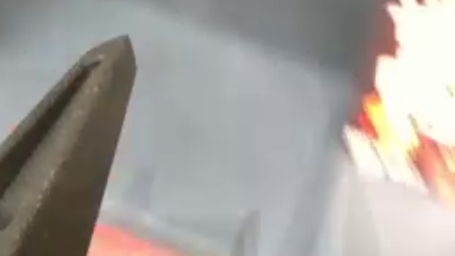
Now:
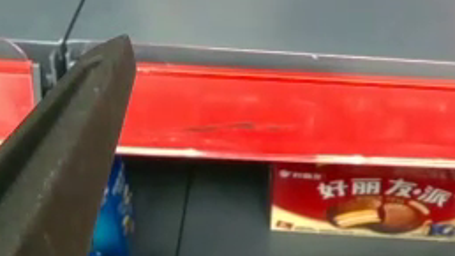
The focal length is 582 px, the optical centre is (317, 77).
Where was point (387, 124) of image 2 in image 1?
out of view
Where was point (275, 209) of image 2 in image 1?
out of view
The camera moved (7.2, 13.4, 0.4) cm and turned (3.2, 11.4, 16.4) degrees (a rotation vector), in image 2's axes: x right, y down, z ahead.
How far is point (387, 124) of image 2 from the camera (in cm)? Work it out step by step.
Same point in image 1: out of view, so can't triangulate
Depth ≈ 26.1 cm
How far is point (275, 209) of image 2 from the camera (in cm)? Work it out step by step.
Same point in image 1: out of view, so can't triangulate
Depth ≈ 63.7 cm
